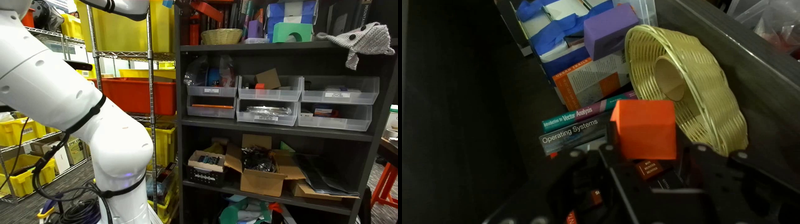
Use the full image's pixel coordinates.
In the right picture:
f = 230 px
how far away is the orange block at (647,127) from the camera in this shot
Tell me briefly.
Estimated at 14.8cm.
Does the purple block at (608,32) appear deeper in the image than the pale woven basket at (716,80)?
Yes
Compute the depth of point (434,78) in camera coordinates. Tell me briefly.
Approximately 33.6cm.
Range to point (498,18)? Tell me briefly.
74.3cm or so.
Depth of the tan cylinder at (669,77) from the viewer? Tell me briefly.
33.0cm or so.
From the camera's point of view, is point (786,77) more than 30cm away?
No
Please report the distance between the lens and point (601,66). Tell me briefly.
It's about 44.7cm away.
